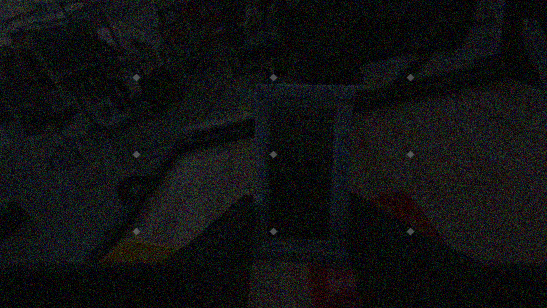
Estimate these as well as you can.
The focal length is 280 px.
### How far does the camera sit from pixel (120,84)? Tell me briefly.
4.03 meters, roughly.

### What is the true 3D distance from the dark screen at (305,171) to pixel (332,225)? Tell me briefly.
Around 0.02 meters.

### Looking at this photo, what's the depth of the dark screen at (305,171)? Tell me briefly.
Around 0.09 meters.

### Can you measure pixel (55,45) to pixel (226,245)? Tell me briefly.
Roughly 4.27 meters.

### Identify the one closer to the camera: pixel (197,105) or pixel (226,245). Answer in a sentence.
Pixel (226,245) sits closer.

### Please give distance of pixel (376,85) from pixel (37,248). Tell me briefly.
Just about 2.59 meters.

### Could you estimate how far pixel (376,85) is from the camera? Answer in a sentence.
The camera is 0.63 meters from pixel (376,85).

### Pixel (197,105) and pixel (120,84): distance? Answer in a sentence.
They're about 1.19 meters apart.

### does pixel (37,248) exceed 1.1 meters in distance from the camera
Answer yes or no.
yes

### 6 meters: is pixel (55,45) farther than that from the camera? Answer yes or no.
no

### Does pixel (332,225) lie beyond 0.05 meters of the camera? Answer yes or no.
yes

